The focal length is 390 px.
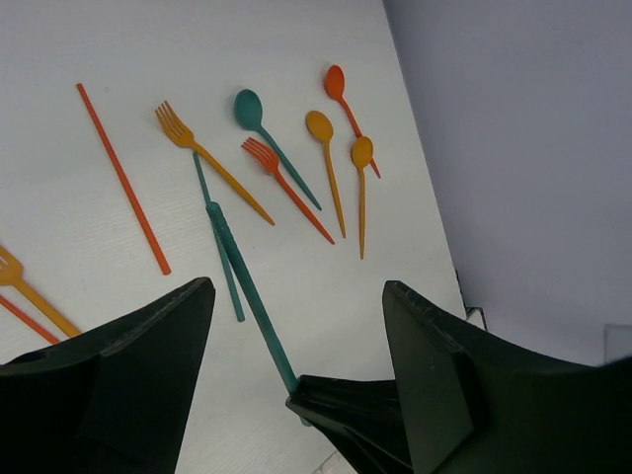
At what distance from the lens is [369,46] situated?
0.599m

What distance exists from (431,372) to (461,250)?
0.705 m

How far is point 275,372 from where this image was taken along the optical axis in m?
0.448

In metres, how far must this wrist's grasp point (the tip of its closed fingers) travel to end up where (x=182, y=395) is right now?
0.056

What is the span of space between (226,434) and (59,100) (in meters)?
0.356

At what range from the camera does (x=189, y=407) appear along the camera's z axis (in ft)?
0.400

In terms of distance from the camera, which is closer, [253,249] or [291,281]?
[253,249]

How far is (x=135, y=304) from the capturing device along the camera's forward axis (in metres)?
0.356

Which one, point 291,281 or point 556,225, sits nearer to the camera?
point 291,281

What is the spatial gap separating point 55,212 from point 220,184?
157mm

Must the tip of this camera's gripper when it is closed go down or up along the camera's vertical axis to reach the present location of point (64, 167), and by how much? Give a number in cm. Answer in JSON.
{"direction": "up", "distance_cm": 8.1}

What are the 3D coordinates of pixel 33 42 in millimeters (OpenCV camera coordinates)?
(-232, -166, 317)

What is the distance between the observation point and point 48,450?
0.062 m

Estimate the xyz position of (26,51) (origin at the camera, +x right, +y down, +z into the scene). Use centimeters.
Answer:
(-23.5, -15.7, 31.4)

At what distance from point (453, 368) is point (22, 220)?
0.350 metres

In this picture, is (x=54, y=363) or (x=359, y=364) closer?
(x=54, y=363)

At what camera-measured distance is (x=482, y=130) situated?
2.106 ft

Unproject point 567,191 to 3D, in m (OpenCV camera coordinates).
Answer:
(0.391, -0.080, 0.586)

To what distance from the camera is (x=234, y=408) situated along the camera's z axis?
41.3 cm

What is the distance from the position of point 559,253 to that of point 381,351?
33.7 cm

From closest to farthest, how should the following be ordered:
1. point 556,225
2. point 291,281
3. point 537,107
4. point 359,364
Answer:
point 291,281 < point 359,364 < point 537,107 < point 556,225

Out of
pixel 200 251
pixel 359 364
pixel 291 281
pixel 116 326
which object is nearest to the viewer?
pixel 116 326

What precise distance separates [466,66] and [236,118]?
1.366 feet

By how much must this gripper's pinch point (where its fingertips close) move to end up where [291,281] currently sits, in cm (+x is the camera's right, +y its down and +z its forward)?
(-2.0, 3.1, 32.4)

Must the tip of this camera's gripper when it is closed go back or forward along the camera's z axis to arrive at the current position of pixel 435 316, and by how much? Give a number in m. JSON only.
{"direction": "back", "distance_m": 0.047}

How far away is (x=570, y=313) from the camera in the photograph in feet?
2.111

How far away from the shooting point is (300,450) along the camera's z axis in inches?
18.26
